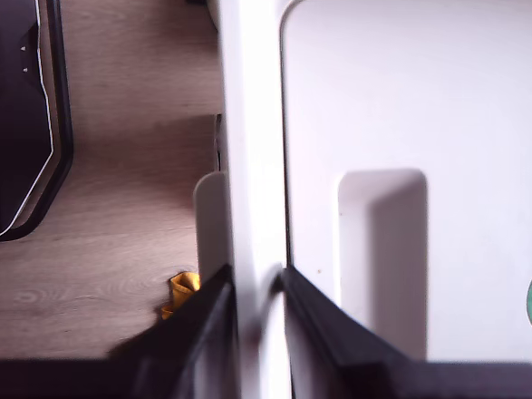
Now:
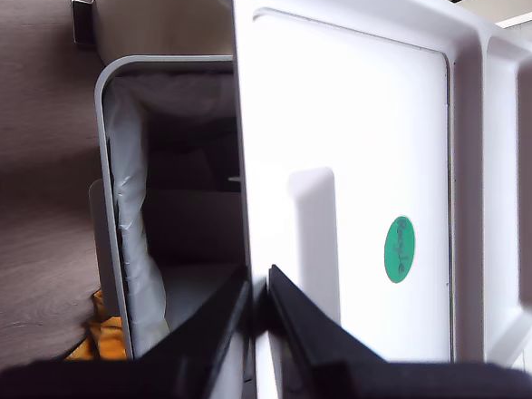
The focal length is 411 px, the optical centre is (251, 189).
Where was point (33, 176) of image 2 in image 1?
[124, 141]
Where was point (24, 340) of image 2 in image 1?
[93, 316]
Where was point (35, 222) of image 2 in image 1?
[120, 191]
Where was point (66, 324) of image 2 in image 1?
[139, 306]
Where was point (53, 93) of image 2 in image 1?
[154, 51]
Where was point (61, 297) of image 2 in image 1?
[136, 277]
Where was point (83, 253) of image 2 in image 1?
[165, 232]
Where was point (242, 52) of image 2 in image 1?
moved
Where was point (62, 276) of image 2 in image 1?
[141, 253]
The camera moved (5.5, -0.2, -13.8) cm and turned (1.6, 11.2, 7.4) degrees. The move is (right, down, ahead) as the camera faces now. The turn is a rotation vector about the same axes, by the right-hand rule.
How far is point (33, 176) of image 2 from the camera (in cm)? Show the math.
Match in image 1: (124, 141)
Lens distortion: small
Without the rotation = (124, 141) rotated by (-1.6, -11.2, -7.4) degrees = (25, 173)
Shift in x = 25 - 33 = -8 px, too small to triangulate
Depth ≈ 83.0 cm
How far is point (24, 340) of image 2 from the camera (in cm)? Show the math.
Match in image 1: (93, 316)
Lens distortion: small
Without the rotation = (93, 316) rotated by (-1.6, -11.2, -7.4) degrees = (11, 369)
Shift in y = 369 - 340 = 29 px
Pixels from centre = 369 - 189 = 180 px
Depth = (focal length × move down - pixels from centre × move ahead) / shift = (411 × (-0.2) - 180 × (-13.8)) / 29 = (-82.2 - (-2484)) / 29 = 2401.8 / 29 = 82.8 cm
